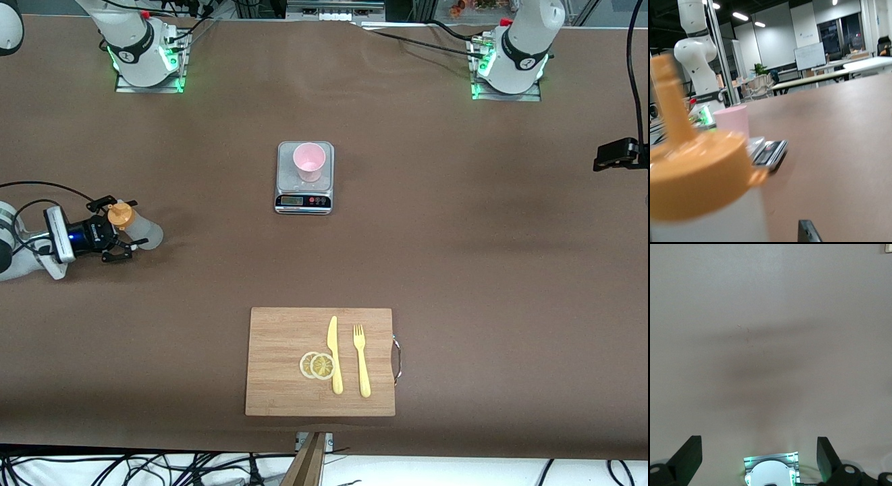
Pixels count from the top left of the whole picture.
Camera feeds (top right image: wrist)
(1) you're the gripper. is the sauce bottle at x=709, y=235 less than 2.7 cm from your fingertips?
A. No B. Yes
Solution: A
